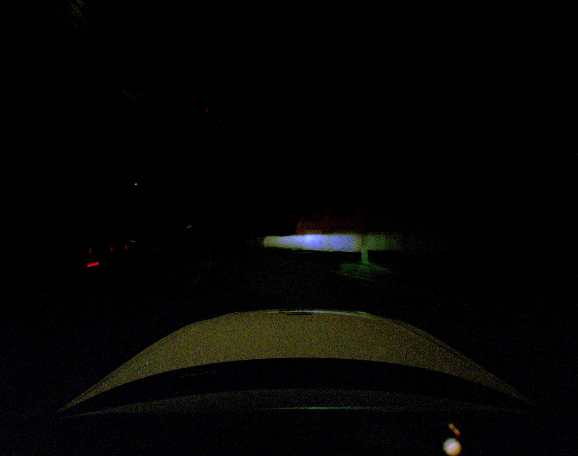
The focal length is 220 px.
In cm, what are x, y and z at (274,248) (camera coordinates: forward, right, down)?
(2412, -204, 240)

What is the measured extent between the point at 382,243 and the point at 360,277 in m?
10.1

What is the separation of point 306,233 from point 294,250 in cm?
220

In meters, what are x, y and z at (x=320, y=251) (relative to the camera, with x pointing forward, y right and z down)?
(20.26, 2.58, 2.30)

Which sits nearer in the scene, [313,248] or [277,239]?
[313,248]

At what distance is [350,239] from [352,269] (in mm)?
10603

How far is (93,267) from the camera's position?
4.12 metres

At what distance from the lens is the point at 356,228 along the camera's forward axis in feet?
56.9

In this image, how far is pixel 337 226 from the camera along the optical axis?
18592 mm

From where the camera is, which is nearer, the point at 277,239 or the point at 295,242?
the point at 295,242

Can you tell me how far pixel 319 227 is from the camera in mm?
19889

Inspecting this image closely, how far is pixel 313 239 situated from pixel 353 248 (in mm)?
4267

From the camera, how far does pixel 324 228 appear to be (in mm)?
19547

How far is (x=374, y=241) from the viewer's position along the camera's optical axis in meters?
16.4

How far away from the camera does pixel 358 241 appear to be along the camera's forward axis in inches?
677

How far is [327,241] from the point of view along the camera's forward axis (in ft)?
63.0

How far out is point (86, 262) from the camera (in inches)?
159

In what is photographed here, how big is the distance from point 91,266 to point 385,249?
51.2ft

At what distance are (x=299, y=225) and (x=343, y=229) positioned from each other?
188 inches

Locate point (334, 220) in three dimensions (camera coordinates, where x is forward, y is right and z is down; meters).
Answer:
(18.83, 3.60, -0.50)
